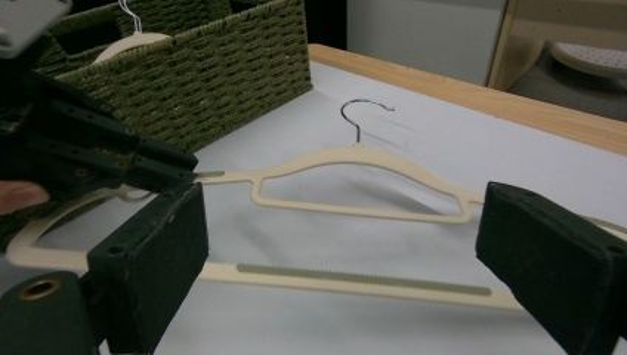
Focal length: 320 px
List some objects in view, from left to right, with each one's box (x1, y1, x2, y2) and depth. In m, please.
1. green woven basket: [0, 0, 312, 250]; 0.328 m
2. beige clothes hanger: [6, 189, 523, 311]; 0.186 m
3. beige clothes hanger: [95, 0, 170, 64]; 0.434 m
4. beige clothes hanger: [197, 99, 484, 223]; 0.253 m

